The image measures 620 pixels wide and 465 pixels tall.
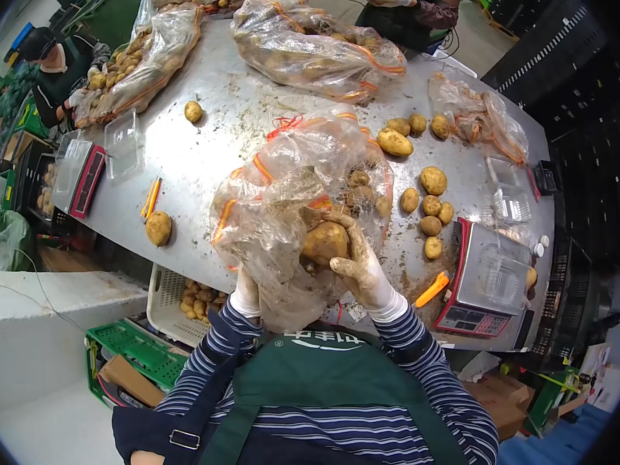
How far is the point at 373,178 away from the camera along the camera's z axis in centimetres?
64.0

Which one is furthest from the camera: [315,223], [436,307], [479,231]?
[436,307]

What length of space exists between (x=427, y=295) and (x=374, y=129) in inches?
20.50

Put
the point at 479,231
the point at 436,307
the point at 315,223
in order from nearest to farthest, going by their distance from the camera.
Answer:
the point at 315,223 < the point at 479,231 < the point at 436,307

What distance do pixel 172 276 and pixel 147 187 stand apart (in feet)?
1.760

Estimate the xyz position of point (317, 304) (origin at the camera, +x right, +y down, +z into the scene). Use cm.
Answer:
(1.2, 11.1, 35.6)

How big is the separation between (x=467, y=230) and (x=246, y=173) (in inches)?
24.50

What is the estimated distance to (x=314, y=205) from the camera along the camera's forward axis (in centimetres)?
27.3

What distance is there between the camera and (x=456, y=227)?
0.640 metres

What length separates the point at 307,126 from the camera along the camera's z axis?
20.70 inches

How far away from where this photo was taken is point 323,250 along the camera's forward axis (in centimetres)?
28.1

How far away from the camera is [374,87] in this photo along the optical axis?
675 mm

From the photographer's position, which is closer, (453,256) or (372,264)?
(372,264)

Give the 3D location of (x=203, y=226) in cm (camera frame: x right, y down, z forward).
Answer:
(-30.3, -1.6, 63.2)

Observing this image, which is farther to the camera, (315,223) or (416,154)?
(416,154)

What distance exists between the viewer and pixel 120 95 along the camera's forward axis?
55.3 centimetres

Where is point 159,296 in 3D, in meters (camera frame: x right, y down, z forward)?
(-0.703, 0.307, 0.929)

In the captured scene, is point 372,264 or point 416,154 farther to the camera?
point 416,154

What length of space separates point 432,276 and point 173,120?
3.276ft

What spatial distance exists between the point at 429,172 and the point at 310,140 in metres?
0.359

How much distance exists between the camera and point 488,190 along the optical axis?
2.175 ft

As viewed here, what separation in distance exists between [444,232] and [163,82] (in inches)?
44.44

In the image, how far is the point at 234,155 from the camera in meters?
0.662
